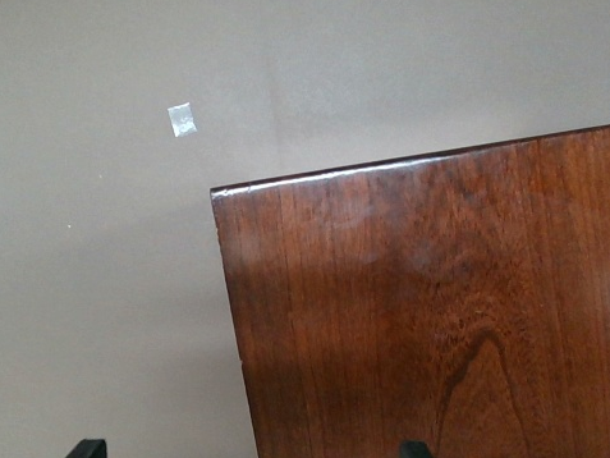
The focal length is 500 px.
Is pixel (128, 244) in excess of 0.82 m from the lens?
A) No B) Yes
A)

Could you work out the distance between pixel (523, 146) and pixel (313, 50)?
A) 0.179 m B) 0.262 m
B)

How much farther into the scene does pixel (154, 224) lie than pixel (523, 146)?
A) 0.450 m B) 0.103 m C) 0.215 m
C)

